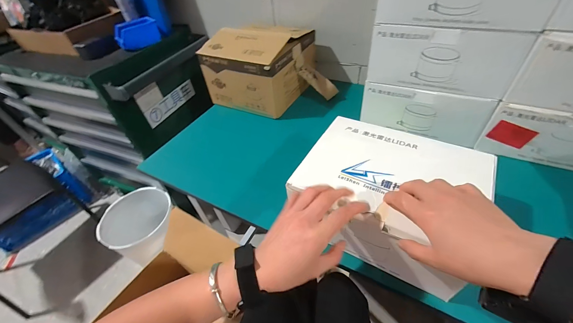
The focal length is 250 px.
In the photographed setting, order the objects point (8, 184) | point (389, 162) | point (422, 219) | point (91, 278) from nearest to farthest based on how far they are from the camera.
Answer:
point (422, 219)
point (389, 162)
point (8, 184)
point (91, 278)

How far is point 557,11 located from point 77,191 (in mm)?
2057

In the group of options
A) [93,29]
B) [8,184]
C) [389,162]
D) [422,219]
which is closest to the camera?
[422,219]

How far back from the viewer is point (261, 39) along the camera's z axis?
2.250ft

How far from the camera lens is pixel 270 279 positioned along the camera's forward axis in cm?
27.1

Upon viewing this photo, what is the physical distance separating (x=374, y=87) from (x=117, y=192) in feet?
5.431

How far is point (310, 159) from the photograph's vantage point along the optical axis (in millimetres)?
418

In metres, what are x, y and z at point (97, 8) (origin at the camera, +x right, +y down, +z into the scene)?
(-0.748, -0.604, 0.978)

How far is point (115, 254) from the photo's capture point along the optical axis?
129.2 cm

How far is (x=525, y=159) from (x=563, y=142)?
69 millimetres

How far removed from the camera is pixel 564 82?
0.429m

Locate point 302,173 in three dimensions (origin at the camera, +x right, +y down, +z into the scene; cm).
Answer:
(2.5, 1.9, 40.1)

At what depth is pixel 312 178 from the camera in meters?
0.391

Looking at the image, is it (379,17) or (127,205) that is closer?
(379,17)

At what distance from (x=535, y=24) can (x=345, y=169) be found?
0.391m

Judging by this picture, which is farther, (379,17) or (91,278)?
(91,278)

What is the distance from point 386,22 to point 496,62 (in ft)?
0.706

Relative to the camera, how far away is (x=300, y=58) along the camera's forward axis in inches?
28.27

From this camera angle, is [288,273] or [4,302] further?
[4,302]

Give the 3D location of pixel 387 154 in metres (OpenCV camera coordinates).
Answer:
(0.168, -0.011, 0.414)

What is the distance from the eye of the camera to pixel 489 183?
354mm

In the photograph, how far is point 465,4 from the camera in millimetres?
425

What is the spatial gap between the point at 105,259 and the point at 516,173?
5.535 feet
